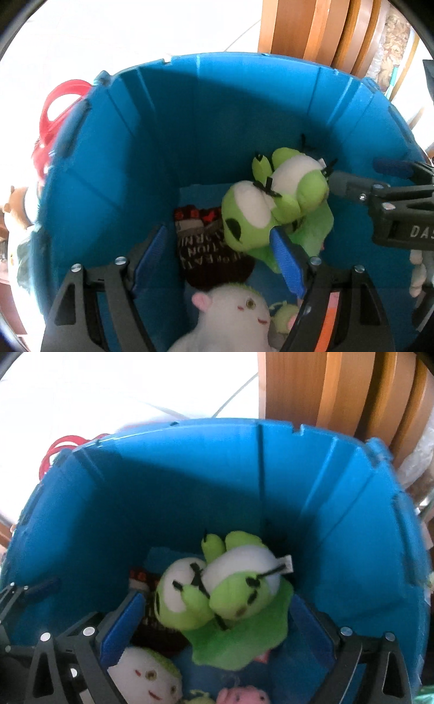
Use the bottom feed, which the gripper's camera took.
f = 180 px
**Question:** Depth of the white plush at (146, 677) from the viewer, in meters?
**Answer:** 0.193 m

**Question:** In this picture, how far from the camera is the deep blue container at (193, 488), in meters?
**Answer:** 0.221 m

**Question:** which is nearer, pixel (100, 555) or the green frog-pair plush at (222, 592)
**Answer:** the green frog-pair plush at (222, 592)

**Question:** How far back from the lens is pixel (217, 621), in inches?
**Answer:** 9.6 in

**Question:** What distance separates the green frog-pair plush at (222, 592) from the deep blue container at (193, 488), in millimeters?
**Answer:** 131 mm

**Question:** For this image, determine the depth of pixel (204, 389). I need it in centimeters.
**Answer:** 32.9 cm

